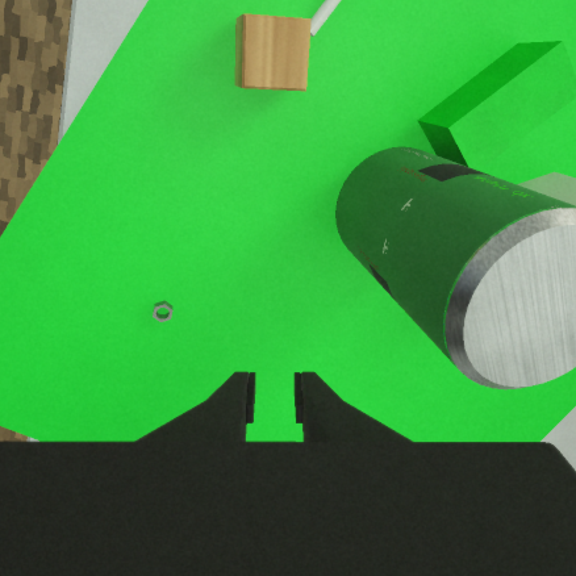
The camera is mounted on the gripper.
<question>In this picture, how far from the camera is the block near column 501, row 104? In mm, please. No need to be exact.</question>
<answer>217mm</answer>
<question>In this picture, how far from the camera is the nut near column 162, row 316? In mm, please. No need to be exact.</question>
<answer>258mm</answer>
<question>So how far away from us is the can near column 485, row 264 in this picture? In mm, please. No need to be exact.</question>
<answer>143mm</answer>
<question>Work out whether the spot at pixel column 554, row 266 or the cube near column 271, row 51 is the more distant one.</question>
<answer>the cube near column 271, row 51</answer>
